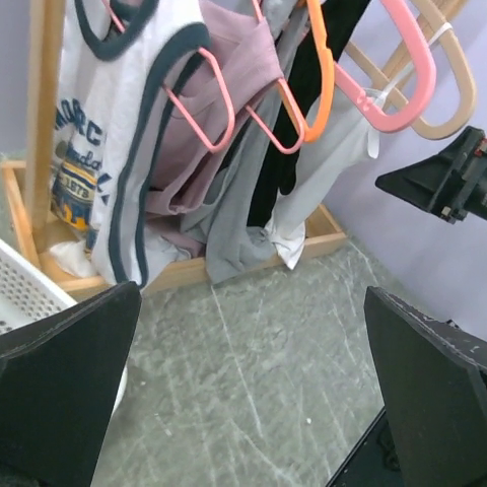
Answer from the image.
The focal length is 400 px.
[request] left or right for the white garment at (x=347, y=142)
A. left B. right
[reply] B
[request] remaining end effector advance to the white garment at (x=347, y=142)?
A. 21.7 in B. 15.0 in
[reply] B
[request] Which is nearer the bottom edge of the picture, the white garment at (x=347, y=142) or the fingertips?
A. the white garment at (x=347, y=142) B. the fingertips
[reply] B
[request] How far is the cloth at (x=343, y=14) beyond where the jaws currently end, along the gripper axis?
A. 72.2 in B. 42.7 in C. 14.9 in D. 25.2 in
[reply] C
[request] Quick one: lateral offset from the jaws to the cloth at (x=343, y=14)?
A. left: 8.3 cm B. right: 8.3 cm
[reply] B
